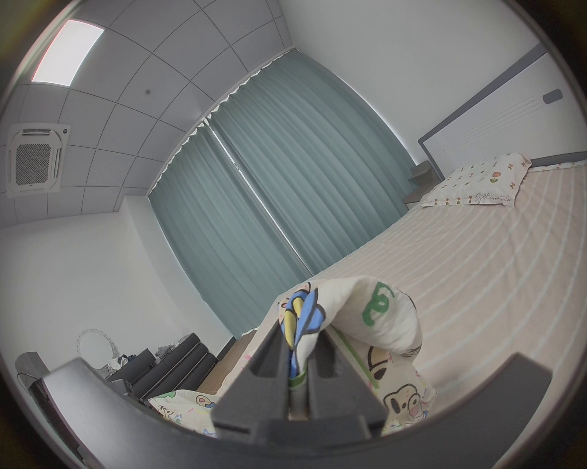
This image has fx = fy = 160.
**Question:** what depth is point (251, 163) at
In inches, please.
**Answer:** roughly 67.3 in

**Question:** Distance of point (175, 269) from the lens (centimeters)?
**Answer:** roughly 203.4 cm

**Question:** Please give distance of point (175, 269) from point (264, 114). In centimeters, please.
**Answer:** roughly 248.3 cm

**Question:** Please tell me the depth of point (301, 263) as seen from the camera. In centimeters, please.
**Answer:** roughly 174.8 cm

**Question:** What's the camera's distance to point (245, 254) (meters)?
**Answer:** roughly 1.892 m

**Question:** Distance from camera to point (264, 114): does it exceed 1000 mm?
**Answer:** yep

